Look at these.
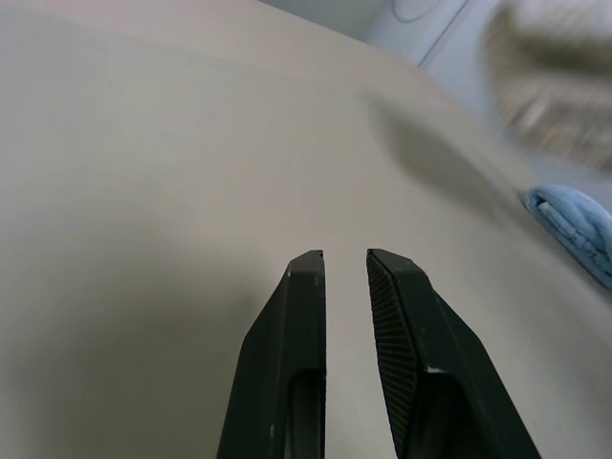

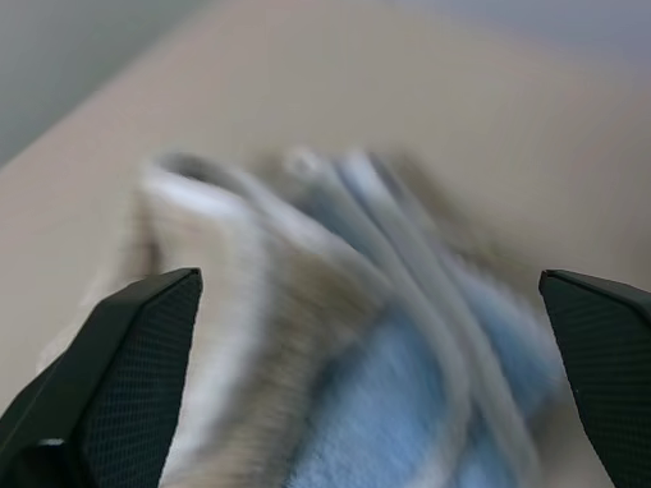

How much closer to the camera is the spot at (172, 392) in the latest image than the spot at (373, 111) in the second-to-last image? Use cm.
31.0 centimetres

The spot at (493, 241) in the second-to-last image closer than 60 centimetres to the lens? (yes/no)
Yes

